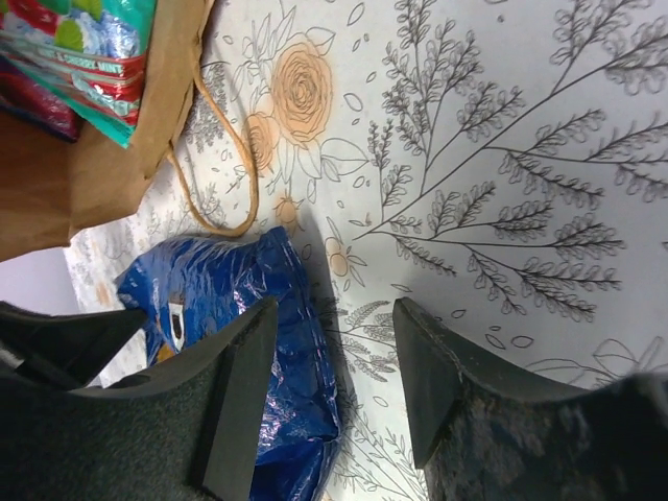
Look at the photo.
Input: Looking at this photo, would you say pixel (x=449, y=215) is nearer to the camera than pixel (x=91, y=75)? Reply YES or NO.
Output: YES
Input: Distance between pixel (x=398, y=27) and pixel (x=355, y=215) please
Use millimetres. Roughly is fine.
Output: 66 mm
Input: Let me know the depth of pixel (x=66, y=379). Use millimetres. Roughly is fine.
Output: 338 mm
